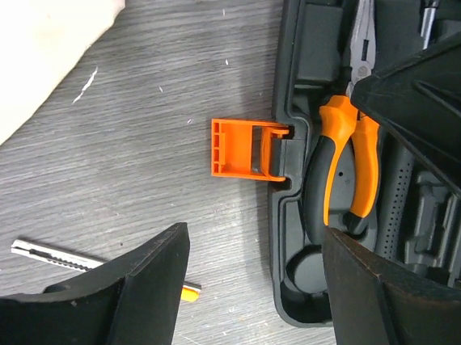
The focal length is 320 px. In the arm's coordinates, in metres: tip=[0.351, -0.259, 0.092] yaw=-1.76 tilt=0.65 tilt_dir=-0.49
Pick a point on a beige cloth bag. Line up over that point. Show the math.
Beige cloth bag: pixel (45, 34)
Where the gripper would land: (232, 191)
Offset right in the image ~ -0.096 m
Offset up in the image ~ 0.091 m
Image right, in the arm's axes = (cos(yaw), sin(yaw)) = (cos(-1.76), sin(-1.76)) = (-0.188, -0.982)
Image up, in the arm's axes = (-sin(yaw), cos(yaw)) = (0.982, -0.188)
Move = offset right * image right + offset up * image up = -0.096 * (-0.188, -0.982) + 0.091 * (0.982, -0.188) = (0.107, 0.077) m
New position = tip + move = (0.351, -0.259) + (0.107, 0.077) = (0.458, -0.182) m
Length of the move = sqrt(0.107**2 + 0.077**2) = 0.132 m
Lined up before the move (within 0.02 m)? 0.132 >= 0.02, so no
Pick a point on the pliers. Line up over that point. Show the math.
Pliers: pixel (344, 123)
Where the gripper would land: (232, 191)
Offset right in the image ~ 0.058 m
Offset up in the image ~ 0.049 m
Image right, in the arm's axes = (cos(yaw), sin(yaw)) = (cos(-1.76), sin(-1.76)) = (-0.188, -0.982)
Image up, in the arm's axes = (-sin(yaw), cos(yaw)) = (0.982, -0.188)
Move = offset right * image right + offset up * image up = 0.058 * (-0.188, -0.982) + 0.049 * (0.982, -0.188) = (0.037, -0.066) m
New position = tip + move = (0.351, -0.259) + (0.037, -0.066) = (0.388, -0.325) m
Length of the move = sqrt(0.037**2 + (-0.066)**2) = 0.076 m
Lined up before the move (within 0.02 m)? 0.076 >= 0.02, so no
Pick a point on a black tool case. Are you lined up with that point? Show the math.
Black tool case: pixel (435, 240)
Where the gripper would land: (232, 191)
Offset right in the image ~ 0.152 m
Offset up in the image ~ -0.039 m
Image right, in the arm's axes = (cos(yaw), sin(yaw)) = (cos(-1.76), sin(-1.76)) = (-0.188, -0.982)
Image up, in the arm's axes = (-sin(yaw), cos(yaw)) = (0.982, -0.188)
Move = offset right * image right + offset up * image up = 0.152 * (-0.188, -0.982) + (-0.039) * (0.982, -0.188) = (-0.067, -0.142) m
New position = tip + move = (0.351, -0.259) + (-0.067, -0.142) = (0.284, -0.401) m
Length of the move = sqrt((-0.067)**2 + (-0.142)**2) = 0.157 m
Lined up (within 0.02 m)? 0.157 >= 0.02, so no
